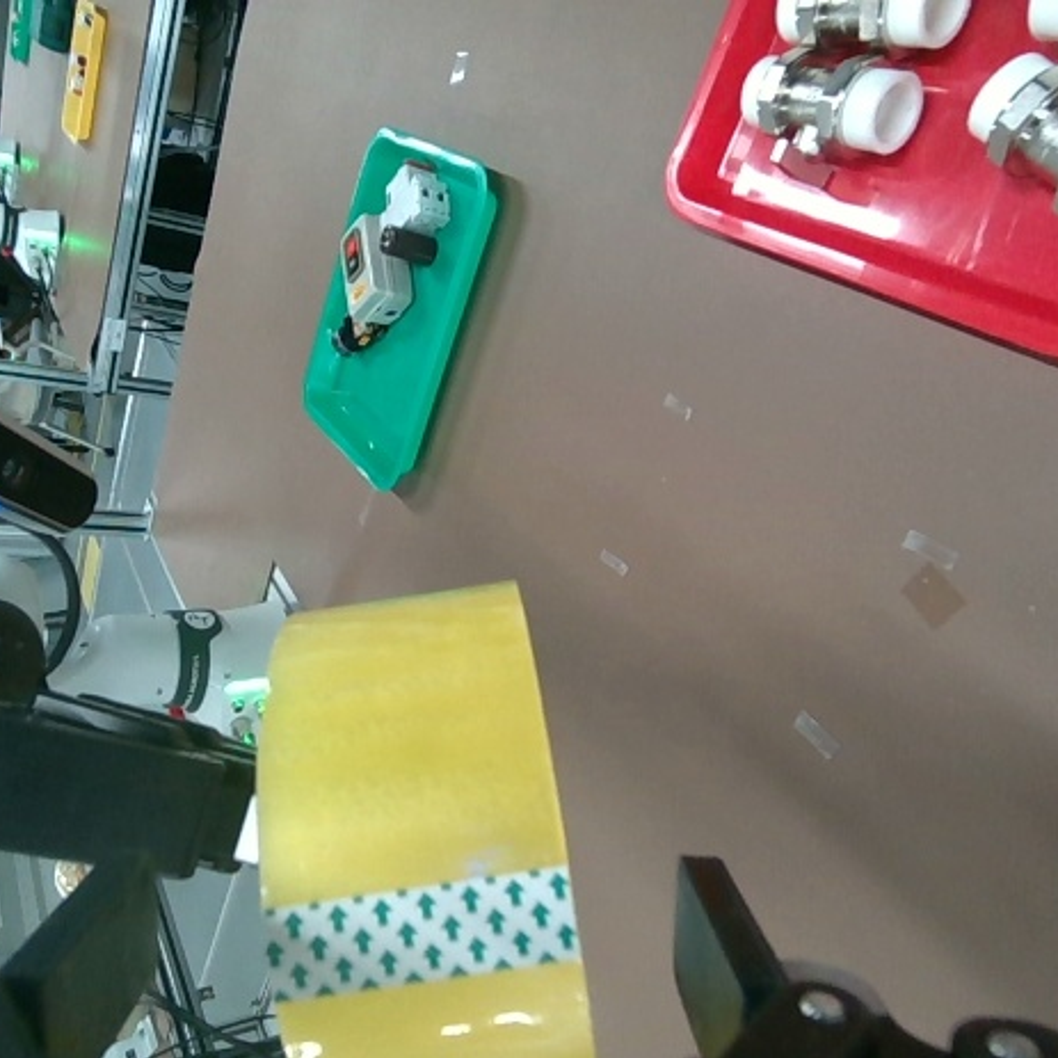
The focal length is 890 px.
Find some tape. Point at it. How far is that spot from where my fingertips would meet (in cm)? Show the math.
Where the fingertips would meet: pixel (425, 874), depth ≈ 16.4 cm
Tape: pixel (410, 778), depth ≈ 18.4 cm
Forward = object depth − fingertip depth = 18.4 − 16.4 = 2.0 cm
Right of the fingertips ≈ -0.4 cm
Down from the fingertips ≈ -1.3 cm
Straight-line distance = √(forward² + right² + down²) = √(2.0² + (-0.4)² + (-1.3)²) = 2.4 cm
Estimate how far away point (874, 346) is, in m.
0.515
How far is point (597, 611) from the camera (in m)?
0.696
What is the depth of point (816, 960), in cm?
52.9
